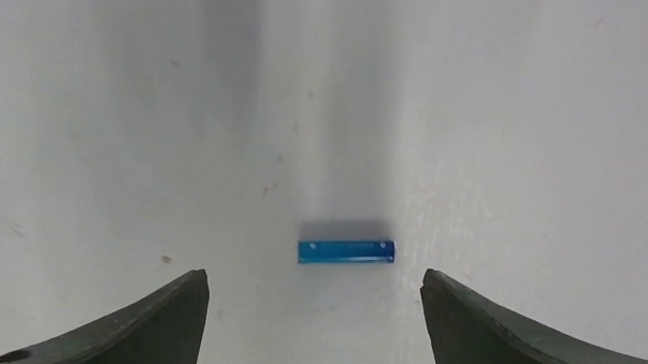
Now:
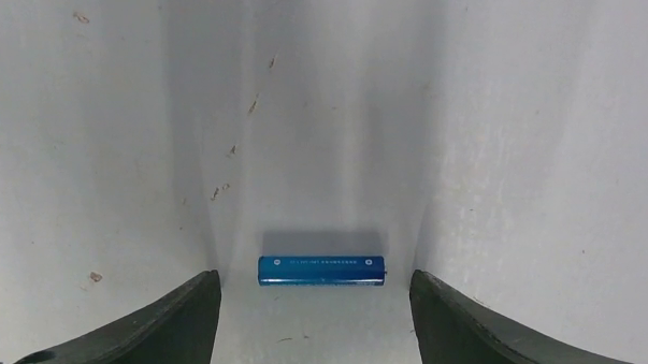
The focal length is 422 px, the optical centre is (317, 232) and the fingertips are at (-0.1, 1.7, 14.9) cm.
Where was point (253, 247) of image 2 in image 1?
[292, 233]
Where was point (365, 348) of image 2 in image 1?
[380, 318]
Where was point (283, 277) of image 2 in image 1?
[316, 257]
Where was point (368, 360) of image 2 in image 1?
[381, 328]
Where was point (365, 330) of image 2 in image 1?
[380, 301]
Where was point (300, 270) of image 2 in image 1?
[330, 252]
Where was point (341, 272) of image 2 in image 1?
[361, 253]
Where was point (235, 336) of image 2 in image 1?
[275, 308]
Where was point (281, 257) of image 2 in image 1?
[315, 241]
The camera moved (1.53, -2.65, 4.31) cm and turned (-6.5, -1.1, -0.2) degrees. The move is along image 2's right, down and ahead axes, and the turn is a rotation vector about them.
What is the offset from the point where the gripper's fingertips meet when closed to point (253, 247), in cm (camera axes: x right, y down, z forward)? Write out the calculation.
Match in image 1: (292, 233)
Lens distortion: small
With the camera's turn undone = (292, 233) rotated by (6.5, 1.1, 0.2) degrees = (300, 185)
Parallax in y = 185 - 247 = -62 px
Pixels from centre = 185 - 232 = -47 px
Depth = (focal length * move down - pixels from centre * move ahead) / parallax = (422 * (-2.65) - (-47) * 4.31) / (-62) = (-1118.3 - (-202.57)) / (-62) = -915.73 / (-62) = 14.8 cm
Right of the camera = (x - centre x) * depth / focal length = (253 - 317) * 14.8 / 422 = -2.2 cm
Down from the camera = (y - centre y) * depth / focal length = (247 - 232) * 14.8 / 422 = 0.5 cm
Offset = (right, down, depth) - fingertips = (-2.2, 0.5, 14.8) - (-0.1, 1.7, 14.9) = (-2.1, -1.2, -0.1) cm
Between the fingers? maybe
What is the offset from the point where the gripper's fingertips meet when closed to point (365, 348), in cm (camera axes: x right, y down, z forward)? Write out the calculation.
Match in image 1: (380, 318)
Lens distortion: small
With the camera's turn undone = (380, 318) rotated by (6.5, 1.1, 0.2) degrees = (387, 269)
Parallax in y = 269 - 348 = -79 px
Pixels from centre = 269 - 232 = 37 px
Depth = (focal length * move down - pixels from centre * move ahead) / parallax = (422 * (-2.65) - 37 * 4.31) / (-79) = (-1118.3 - 159.47) / (-79) = -1277.77 / (-79) = 16.2 cm
Right of the camera = (x - centre x) * depth / focal length = (365 - 317) * 16.2 / 422 = 1.8 cm
Down from the camera = (y - centre y) * depth / focal length = (348 - 232) * 16.2 / 422 = 4.5 cm
Offset = (right, down, depth) - fingertips = (1.8, 4.5, 16.2) - (-0.1, 1.7, 14.9) = (1.9, 2.8, 1.3) cm
Between the fingers? no
